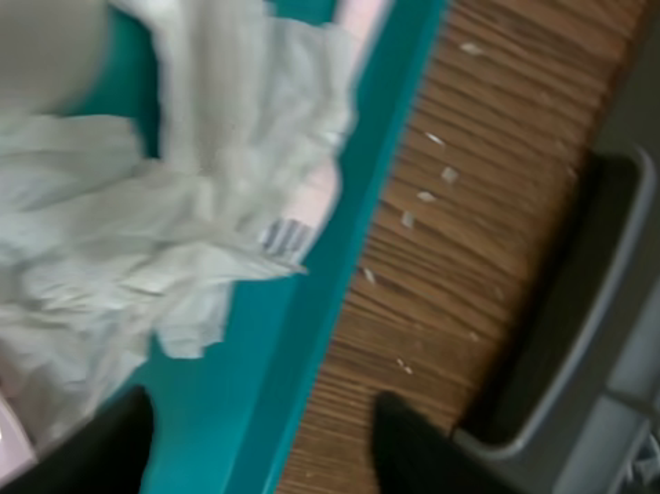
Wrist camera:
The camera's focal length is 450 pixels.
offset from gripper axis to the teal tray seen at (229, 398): 1 cm left, 7 cm down.
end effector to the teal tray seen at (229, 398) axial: 7 cm.
